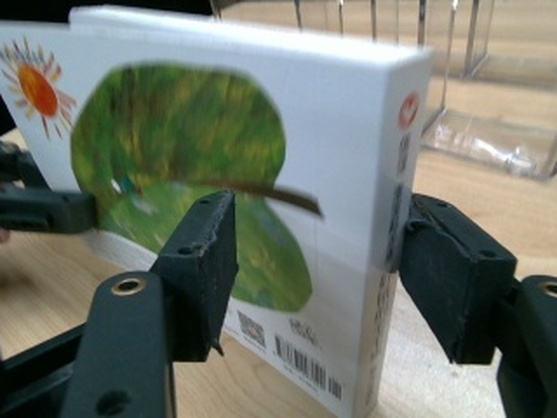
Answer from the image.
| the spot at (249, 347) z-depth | 16.8 centimetres |
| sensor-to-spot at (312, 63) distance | 7.6 centimetres |
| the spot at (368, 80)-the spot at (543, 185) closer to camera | the spot at (368, 80) |
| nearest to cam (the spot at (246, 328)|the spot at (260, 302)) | the spot at (260, 302) |
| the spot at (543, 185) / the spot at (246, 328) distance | 17.7 centimetres |
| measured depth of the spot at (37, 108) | 17.0 centimetres |
